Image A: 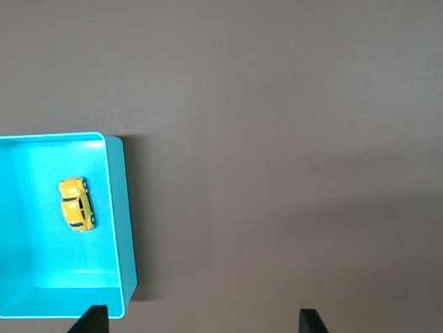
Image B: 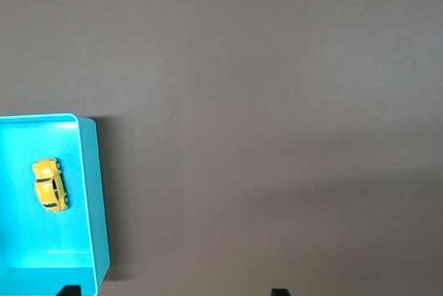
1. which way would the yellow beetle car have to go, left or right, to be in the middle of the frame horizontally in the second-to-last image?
right
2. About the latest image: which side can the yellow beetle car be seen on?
left
